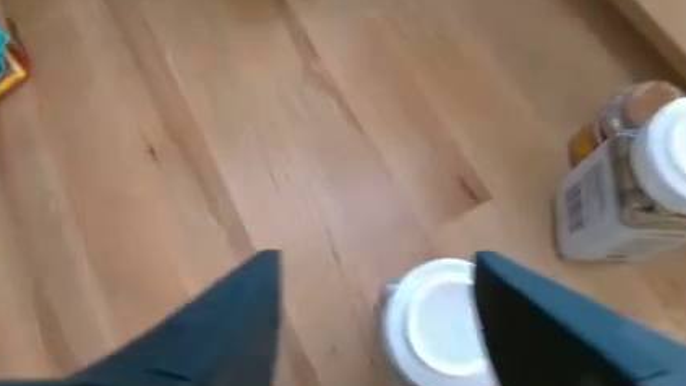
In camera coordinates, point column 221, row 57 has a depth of 33.1 centimetres.
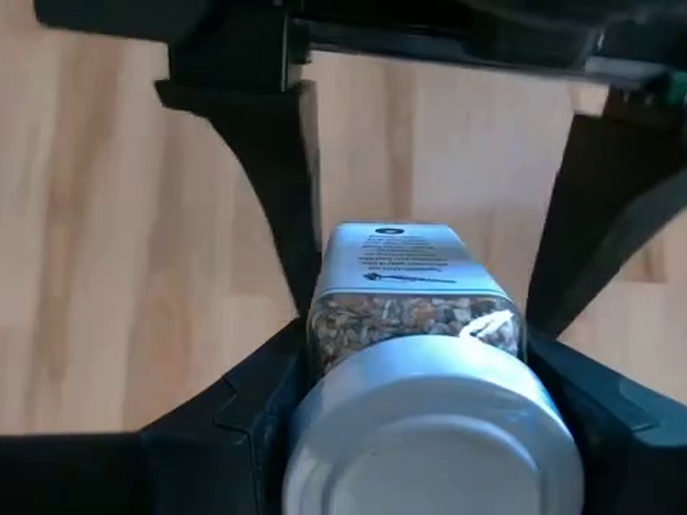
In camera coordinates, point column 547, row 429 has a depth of 6.2 centimetres.
